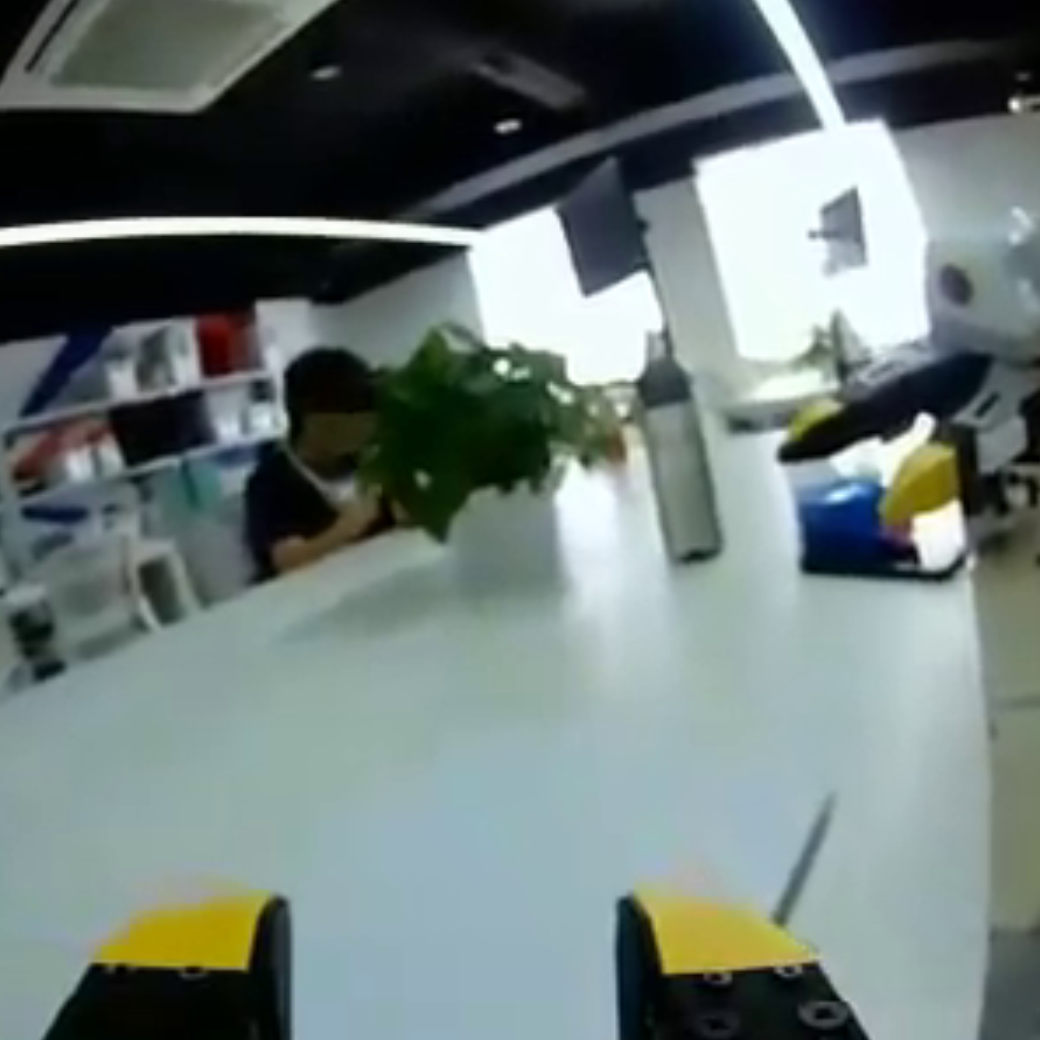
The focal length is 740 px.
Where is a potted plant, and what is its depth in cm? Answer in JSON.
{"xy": [484, 425], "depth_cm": 85.3}
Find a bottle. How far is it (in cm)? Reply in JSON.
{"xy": [663, 390], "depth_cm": 80.2}
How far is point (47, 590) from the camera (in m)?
2.73
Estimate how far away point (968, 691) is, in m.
0.38
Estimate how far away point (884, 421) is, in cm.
34.6
